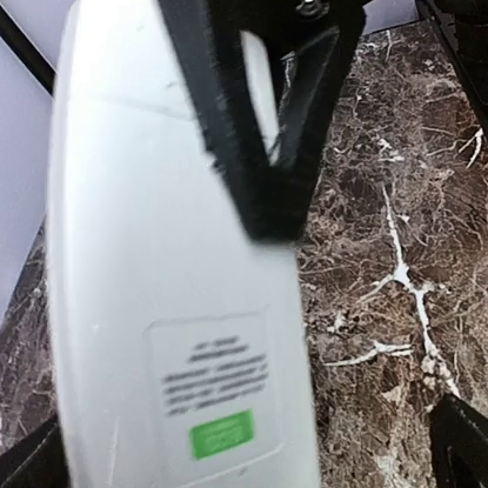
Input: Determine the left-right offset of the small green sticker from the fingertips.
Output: Estimate: 0.8 cm to the left.
